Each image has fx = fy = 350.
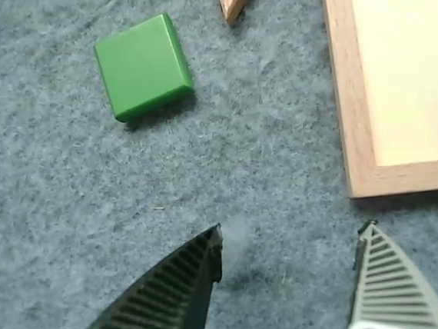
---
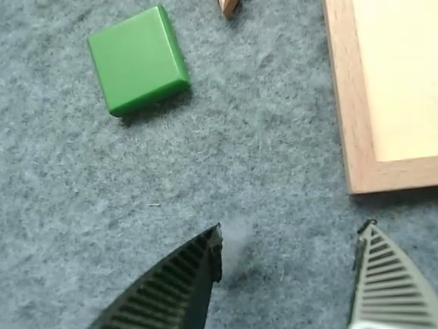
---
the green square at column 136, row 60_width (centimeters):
4
